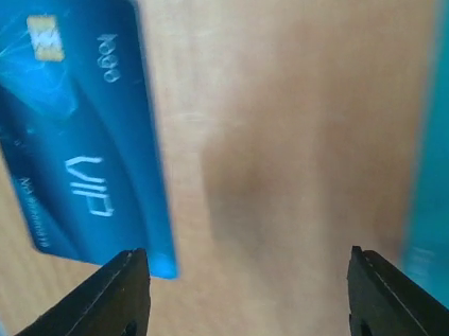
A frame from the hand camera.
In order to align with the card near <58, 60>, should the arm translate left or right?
left
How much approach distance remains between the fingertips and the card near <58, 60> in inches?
about 1.2 inches
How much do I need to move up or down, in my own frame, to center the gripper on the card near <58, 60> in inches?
up 1.6 inches
